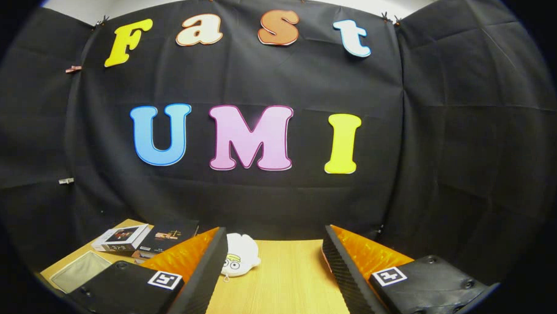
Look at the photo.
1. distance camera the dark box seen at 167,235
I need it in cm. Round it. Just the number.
57
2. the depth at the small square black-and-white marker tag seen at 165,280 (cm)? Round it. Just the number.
6
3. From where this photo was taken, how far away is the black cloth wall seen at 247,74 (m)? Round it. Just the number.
0.82
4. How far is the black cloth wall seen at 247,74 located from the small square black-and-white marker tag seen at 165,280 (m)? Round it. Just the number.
0.91
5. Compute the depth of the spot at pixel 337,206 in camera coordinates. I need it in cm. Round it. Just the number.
94
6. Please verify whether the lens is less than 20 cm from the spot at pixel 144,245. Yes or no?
No.
